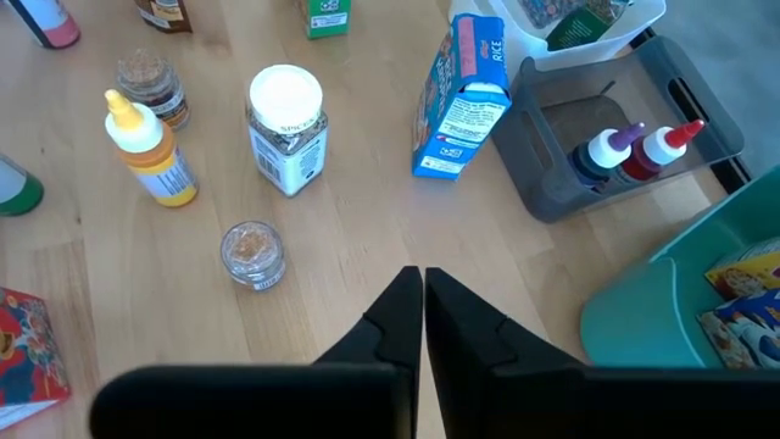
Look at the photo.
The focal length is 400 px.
Nudging the small jar @ (252, 250) so it sits further from the image's vertical centre line means moving it which way, right or left? Format: JSON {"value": "left"}
If a tool sweeps the yellow bottle @ (150, 153) leftward in the camera image, does the yellow bottle @ (150, 153) get closer to the white-capped jar @ (288, 117)? Format: JSON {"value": "no"}
To find the yellow bottle @ (150, 153) in a copy of this photo flipped top-to-bottom, should you look on the left or right? Format: JSON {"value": "left"}
If the hand sits mid-frame, which side of it, left or right, has more room to spare because of the small jar @ (252, 250)? Format: JSON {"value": "right"}
If you cropped rows off the top of the photo one at a time, which of the white-capped jar @ (288, 117) or the small jar @ (252, 250) would disappear first? Format: JSON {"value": "the white-capped jar"}
